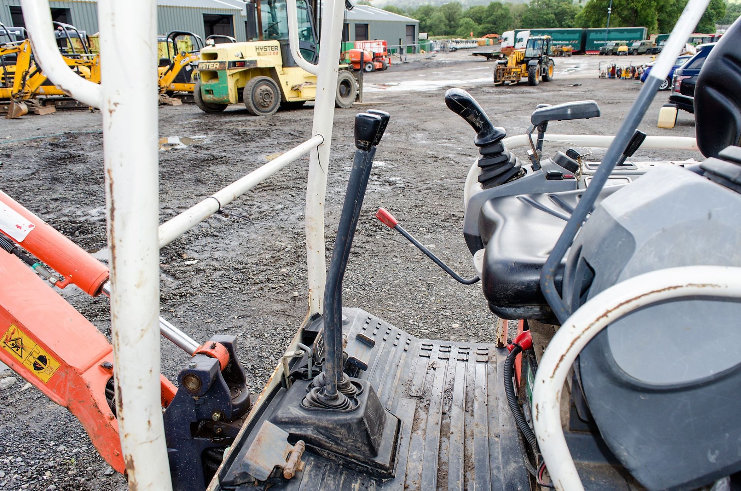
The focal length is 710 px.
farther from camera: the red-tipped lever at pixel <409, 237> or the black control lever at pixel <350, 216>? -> The red-tipped lever
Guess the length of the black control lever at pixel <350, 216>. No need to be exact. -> 0.5 m
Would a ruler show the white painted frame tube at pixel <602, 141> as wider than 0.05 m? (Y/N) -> N
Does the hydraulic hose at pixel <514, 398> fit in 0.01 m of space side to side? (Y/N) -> N
